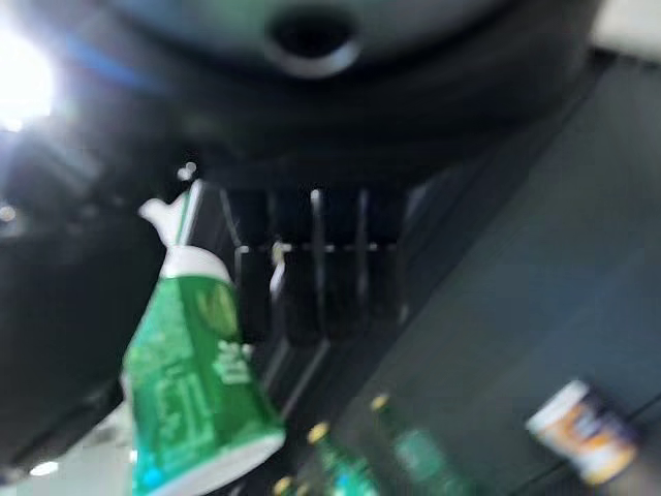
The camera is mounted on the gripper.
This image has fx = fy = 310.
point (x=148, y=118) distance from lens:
48mm.
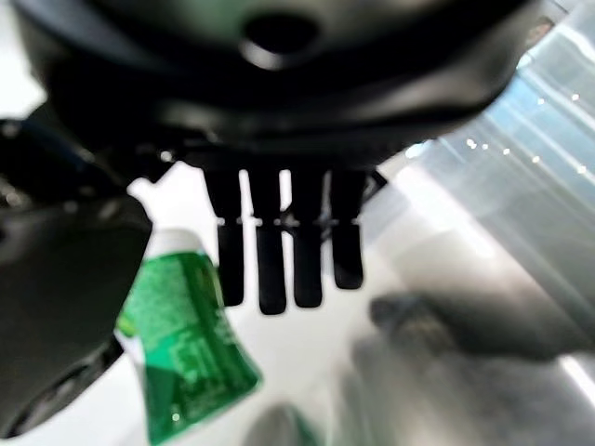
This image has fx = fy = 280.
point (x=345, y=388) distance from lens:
160mm.
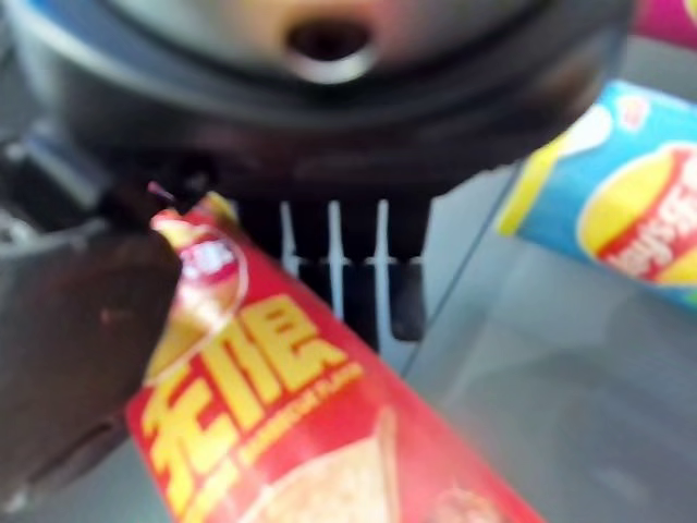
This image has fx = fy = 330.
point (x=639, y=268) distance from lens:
131mm.
